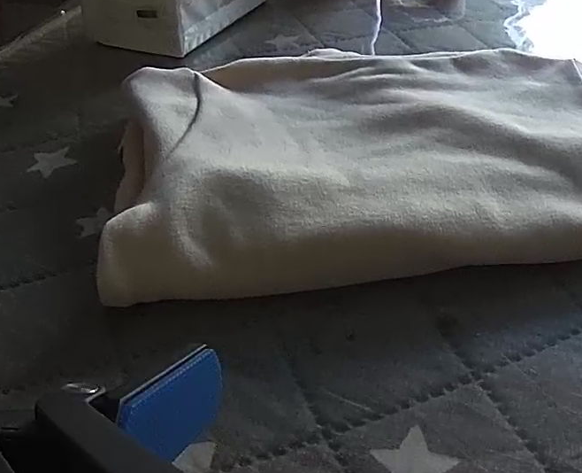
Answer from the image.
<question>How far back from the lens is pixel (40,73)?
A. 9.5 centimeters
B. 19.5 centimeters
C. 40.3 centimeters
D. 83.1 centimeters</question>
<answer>C</answer>
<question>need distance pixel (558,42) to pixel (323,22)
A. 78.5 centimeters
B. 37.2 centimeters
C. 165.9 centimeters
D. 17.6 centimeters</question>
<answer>D</answer>
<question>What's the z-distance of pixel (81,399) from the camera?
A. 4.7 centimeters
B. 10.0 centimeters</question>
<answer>B</answer>
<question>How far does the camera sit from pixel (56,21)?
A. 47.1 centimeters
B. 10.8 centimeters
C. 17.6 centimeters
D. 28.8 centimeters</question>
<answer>A</answer>
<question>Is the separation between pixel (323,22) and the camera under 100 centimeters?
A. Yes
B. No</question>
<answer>A</answer>
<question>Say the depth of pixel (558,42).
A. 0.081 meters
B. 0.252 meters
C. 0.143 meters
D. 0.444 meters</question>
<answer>D</answer>
